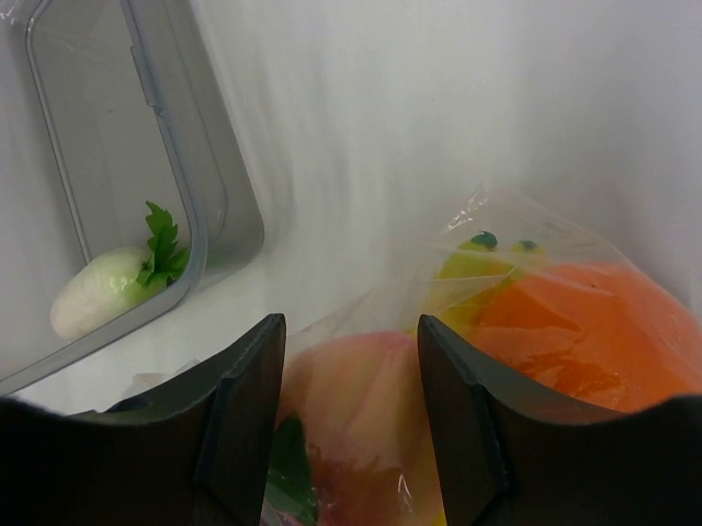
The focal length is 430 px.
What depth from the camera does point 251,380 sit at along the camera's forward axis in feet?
0.331

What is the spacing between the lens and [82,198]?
1.330 feet

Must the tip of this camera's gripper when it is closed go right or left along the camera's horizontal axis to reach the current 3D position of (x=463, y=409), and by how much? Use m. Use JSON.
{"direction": "right", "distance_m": 0.024}

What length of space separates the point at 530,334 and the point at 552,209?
8.3cm

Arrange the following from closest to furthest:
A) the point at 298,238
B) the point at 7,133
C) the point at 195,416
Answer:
1. the point at 195,416
2. the point at 298,238
3. the point at 7,133

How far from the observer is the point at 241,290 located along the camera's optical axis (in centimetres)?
31.7

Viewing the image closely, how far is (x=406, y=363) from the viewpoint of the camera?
15.3cm

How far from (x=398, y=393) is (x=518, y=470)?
91 mm

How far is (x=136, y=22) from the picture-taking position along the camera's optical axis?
21.9cm

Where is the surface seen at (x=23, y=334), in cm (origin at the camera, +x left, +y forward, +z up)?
(36.2, 46.4, -7.3)

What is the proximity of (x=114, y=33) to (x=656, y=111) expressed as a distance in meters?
0.411

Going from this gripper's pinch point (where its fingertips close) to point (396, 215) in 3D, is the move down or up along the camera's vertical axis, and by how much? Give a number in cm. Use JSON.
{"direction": "up", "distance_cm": 5.0}

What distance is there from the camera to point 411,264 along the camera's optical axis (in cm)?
25.3

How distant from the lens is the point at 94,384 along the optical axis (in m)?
0.413

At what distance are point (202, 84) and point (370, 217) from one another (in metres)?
0.177

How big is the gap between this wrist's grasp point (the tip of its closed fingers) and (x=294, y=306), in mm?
151

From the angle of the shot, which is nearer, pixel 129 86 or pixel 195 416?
pixel 195 416

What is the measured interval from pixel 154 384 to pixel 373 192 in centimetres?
26.0

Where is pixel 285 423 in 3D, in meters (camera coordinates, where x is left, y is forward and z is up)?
(0.025, 0.153, -0.056)

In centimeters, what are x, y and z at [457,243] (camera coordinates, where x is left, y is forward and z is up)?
(-5.7, 23.8, 1.3)

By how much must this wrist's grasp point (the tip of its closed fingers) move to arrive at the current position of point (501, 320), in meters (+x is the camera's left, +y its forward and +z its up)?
(-0.059, 0.018, -0.001)

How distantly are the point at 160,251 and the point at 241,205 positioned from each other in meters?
0.065

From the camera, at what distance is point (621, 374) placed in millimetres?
150

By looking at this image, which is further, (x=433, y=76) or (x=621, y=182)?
(x=433, y=76)

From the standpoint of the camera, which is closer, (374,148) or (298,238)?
(374,148)

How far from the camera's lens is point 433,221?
0.245 meters

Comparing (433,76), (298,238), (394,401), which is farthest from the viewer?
(298,238)
